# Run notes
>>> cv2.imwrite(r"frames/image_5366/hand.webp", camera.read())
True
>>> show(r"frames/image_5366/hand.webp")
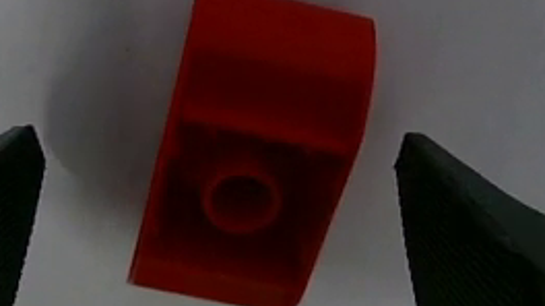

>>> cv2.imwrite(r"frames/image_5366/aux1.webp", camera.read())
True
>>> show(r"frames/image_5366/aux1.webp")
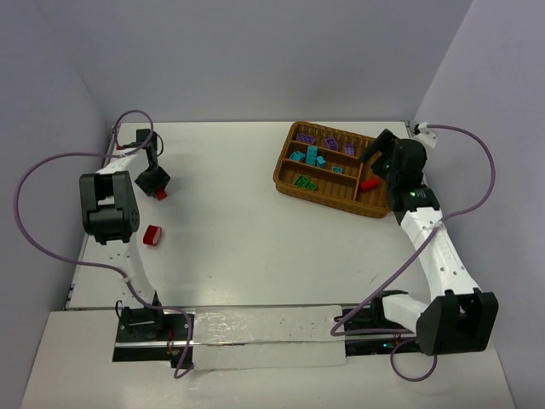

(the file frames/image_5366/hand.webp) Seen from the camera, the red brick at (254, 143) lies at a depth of 137mm.
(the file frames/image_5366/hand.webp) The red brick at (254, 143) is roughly 31mm across.
